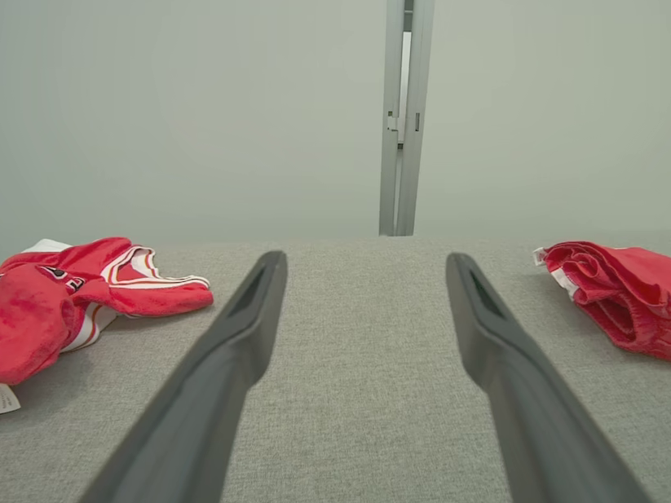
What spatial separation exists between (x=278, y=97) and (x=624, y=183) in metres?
0.770

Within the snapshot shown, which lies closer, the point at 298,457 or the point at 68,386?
the point at 298,457

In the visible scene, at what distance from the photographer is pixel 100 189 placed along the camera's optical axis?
0.788m

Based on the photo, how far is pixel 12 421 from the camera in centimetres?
26.7

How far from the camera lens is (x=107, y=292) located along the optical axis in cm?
33.6

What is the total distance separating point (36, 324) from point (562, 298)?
1.434ft

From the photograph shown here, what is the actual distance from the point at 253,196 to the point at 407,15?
1.458 ft

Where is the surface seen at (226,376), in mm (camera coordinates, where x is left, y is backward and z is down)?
(19, -71, 22)

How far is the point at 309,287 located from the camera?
0.406 metres

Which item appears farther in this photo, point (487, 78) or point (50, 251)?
point (487, 78)

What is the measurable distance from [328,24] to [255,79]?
0.532ft

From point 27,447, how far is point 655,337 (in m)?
0.439

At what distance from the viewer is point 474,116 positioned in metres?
0.766

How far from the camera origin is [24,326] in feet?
0.896

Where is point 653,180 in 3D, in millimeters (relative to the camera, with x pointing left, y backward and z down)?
(-716, -845, -160)

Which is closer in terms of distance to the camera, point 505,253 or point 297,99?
point 505,253

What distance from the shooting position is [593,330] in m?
0.336

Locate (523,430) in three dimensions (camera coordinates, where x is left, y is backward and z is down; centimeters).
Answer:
(-3.2, -6.7, 3.1)

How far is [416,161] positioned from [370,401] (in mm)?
612

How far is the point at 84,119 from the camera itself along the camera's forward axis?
2.403 feet

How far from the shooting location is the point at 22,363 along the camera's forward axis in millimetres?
252

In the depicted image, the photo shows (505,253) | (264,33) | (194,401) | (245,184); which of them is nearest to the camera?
(194,401)

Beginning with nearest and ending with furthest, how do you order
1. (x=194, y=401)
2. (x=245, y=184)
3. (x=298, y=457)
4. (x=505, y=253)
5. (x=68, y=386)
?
1. (x=194, y=401)
2. (x=298, y=457)
3. (x=68, y=386)
4. (x=505, y=253)
5. (x=245, y=184)
